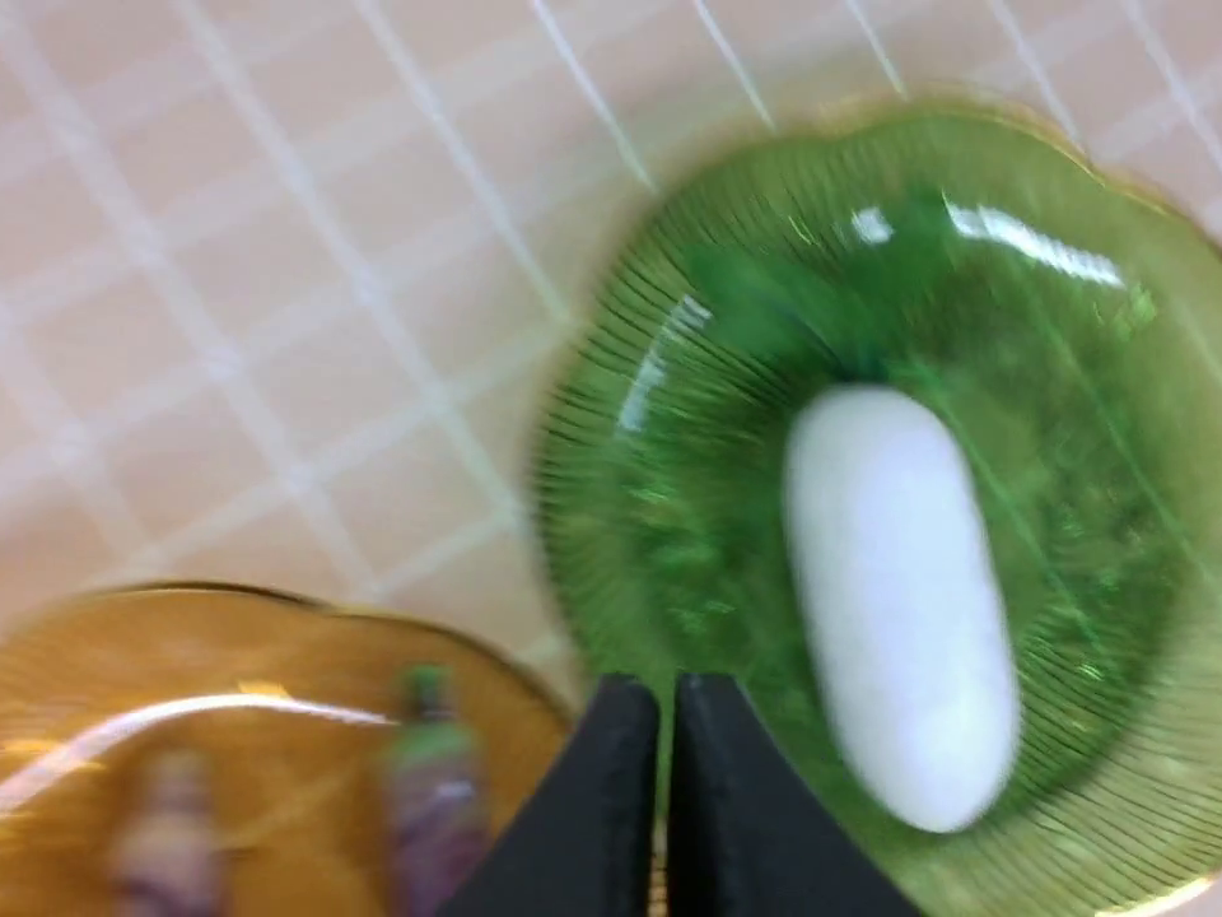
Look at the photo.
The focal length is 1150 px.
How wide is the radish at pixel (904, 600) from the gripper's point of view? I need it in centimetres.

Around 5.1 centimetres.

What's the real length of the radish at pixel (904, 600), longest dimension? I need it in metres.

Around 0.120 metres.

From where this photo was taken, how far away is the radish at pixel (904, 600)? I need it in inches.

Around 11.4 inches.

